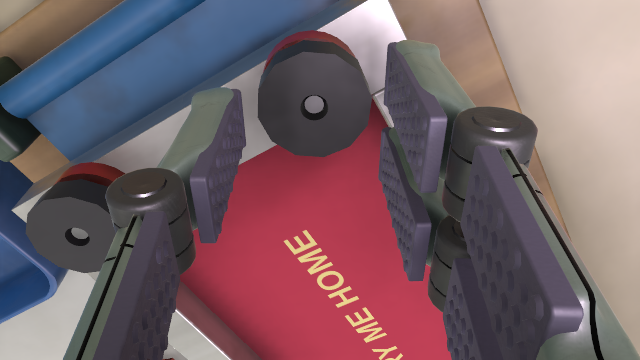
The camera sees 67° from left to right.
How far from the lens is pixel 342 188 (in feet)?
0.713

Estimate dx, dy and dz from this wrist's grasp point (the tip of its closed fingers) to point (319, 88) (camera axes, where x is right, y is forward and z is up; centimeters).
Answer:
(0.2, 1.7, 1.8)

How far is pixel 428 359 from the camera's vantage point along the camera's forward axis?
0.285 m

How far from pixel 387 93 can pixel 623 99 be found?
0.191m

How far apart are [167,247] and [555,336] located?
64mm

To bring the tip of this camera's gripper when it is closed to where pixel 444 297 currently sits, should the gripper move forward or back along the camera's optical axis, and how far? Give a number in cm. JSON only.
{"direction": "back", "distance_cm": 2.2}

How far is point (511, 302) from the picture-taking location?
0.066 metres

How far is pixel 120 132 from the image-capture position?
201 mm

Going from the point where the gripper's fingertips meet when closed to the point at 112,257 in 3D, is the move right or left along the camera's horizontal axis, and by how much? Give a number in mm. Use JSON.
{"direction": "left", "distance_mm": 35}

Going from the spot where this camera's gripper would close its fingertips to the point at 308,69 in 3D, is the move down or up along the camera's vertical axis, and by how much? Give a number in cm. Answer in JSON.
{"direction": "up", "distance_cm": 2.3}

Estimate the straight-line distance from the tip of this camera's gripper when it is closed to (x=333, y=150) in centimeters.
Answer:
3.0

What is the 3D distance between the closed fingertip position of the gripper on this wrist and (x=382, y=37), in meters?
0.056

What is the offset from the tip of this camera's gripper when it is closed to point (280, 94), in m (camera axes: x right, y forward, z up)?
(-0.010, 0.018, 0.017)

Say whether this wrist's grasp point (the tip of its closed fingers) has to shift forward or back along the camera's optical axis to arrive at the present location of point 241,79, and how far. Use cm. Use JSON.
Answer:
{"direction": "forward", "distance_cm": 4.0}

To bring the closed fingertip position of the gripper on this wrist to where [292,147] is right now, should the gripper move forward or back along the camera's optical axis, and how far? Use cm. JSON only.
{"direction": "forward", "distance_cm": 2.8}

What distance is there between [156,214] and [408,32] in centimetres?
16.5

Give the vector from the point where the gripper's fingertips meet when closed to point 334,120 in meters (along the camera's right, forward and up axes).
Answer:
(0.006, 0.023, 0.009)

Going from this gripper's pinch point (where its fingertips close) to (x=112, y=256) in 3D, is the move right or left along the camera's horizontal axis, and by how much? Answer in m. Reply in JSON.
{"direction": "left", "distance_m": 0.035}

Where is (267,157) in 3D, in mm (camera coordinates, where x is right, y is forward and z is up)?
(-22, 208, 10)

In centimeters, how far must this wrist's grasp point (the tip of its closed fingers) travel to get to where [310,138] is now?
2.7
